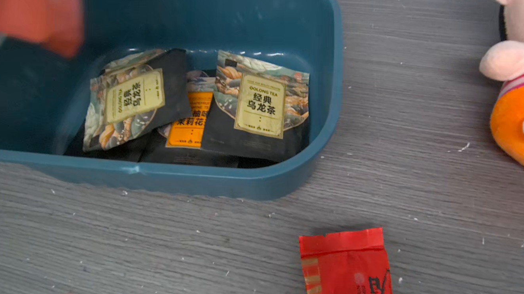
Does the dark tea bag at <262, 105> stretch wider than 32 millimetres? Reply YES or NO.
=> YES
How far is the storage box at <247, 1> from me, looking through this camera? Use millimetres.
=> 217 millimetres
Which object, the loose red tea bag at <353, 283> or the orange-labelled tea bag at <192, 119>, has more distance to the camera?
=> The orange-labelled tea bag
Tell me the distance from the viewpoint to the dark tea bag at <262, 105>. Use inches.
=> 7.9 inches
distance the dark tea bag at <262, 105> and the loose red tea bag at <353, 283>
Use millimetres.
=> 131 millimetres
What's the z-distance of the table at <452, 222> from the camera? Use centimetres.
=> 18.0 centimetres
